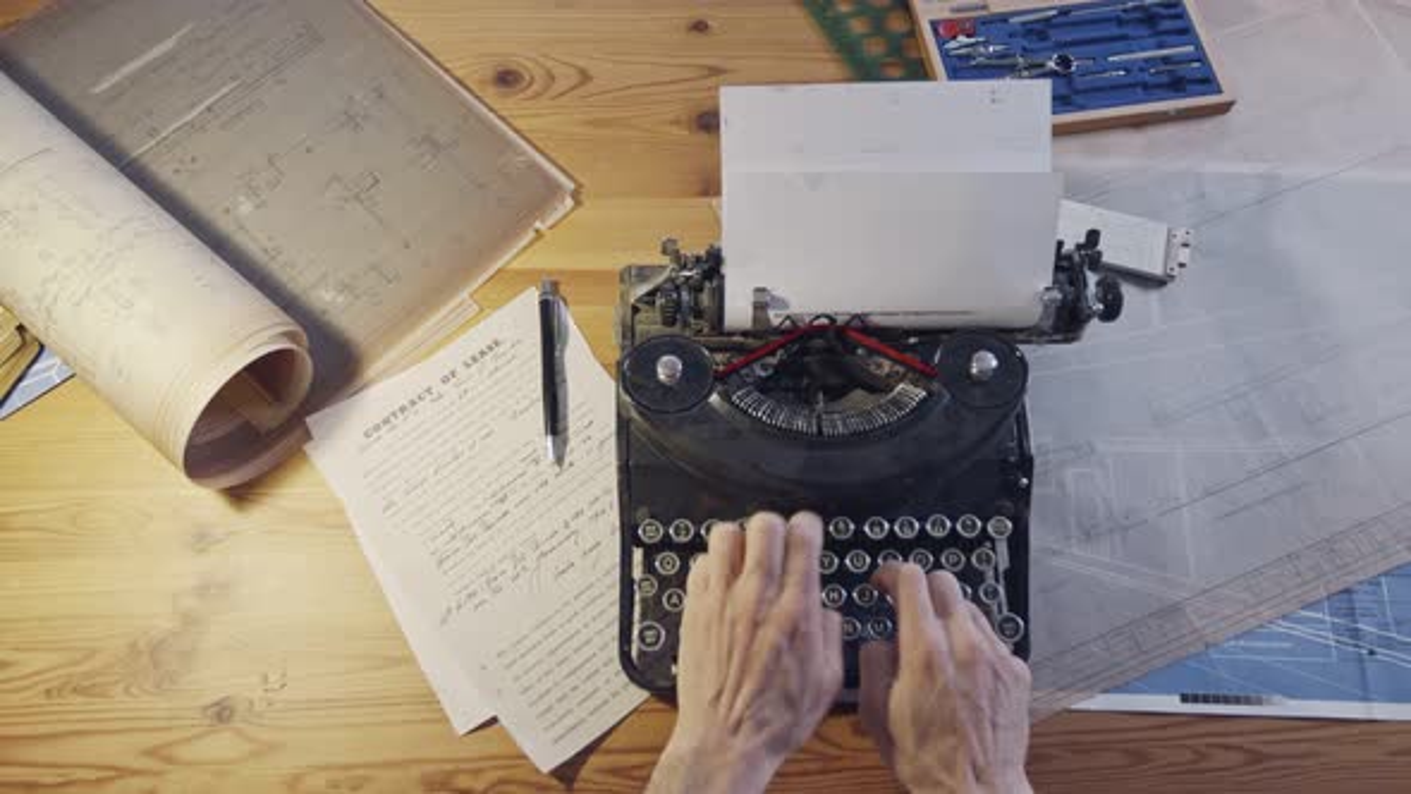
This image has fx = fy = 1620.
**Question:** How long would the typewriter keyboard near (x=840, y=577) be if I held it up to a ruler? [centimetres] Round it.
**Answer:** 25 cm

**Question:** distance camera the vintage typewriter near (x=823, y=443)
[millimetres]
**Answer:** 1021 mm

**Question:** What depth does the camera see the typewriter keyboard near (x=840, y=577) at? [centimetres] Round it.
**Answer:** 104 cm

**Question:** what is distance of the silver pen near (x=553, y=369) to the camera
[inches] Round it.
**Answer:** 45 in

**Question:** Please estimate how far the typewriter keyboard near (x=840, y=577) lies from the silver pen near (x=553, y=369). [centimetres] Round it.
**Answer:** 26 cm

